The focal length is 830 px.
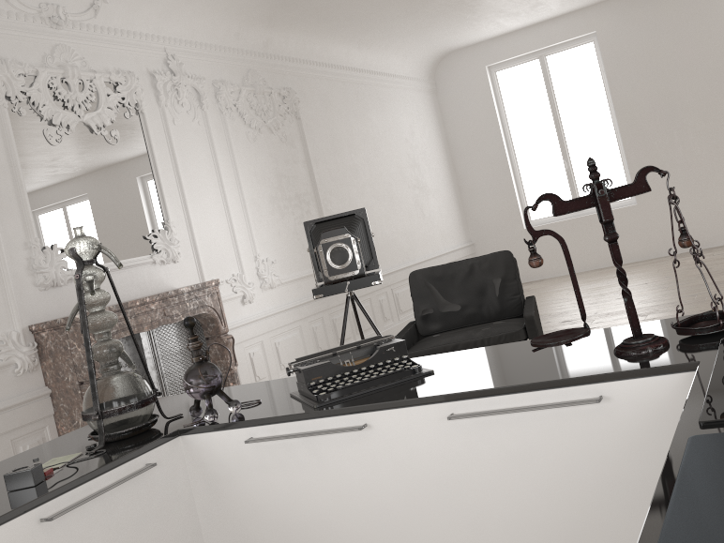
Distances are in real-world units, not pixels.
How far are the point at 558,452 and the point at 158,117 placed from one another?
19.5 feet

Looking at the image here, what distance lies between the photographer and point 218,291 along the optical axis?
669cm

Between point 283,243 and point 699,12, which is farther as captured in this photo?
point 699,12

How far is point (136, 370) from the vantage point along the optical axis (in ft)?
21.5

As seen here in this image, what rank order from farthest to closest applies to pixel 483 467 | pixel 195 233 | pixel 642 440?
pixel 195 233 → pixel 483 467 → pixel 642 440

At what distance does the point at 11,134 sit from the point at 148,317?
5.18ft

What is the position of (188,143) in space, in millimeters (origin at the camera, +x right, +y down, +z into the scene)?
(-1565, -1163, 7461)

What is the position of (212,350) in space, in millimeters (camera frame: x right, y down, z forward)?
(-1198, 628, 6693)

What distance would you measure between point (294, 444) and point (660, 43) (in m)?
11.0

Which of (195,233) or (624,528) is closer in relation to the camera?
(624,528)

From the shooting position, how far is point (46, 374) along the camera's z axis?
18.5ft

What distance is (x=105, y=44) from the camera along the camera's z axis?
264 inches

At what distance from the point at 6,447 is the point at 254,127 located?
4.19 m

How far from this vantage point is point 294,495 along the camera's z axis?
230 centimetres

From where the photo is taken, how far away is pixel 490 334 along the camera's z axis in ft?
17.5

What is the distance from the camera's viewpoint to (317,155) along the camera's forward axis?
947 centimetres

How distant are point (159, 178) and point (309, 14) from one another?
309 cm

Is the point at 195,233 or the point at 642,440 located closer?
the point at 642,440

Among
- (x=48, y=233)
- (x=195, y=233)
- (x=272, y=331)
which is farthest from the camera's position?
(x=272, y=331)

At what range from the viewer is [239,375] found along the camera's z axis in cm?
748

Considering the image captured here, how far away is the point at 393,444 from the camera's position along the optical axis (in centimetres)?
214

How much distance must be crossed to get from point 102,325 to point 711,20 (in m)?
11.0

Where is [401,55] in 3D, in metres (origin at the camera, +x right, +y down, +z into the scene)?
(0.58, -3.12, 11.84)
